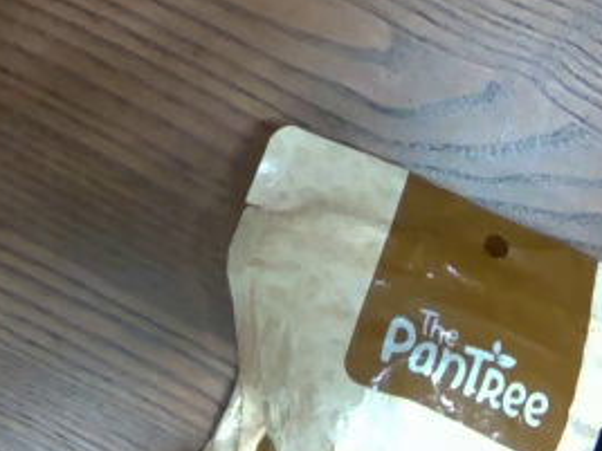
est. distance the spot at column 324, row 151 to the spot at column 335, row 45 (cm):
4
the spot at column 335, row 45 depth estimate (cm):
24
the spot at column 571, row 135 distance from lens (cm):
25
estimated depth of the spot at column 324, row 151 (cm):
23
the spot at column 120, row 1 camera range (cm):
24
Euclidean the spot at column 571, row 135–the spot at column 120, row 1 (cm):
16
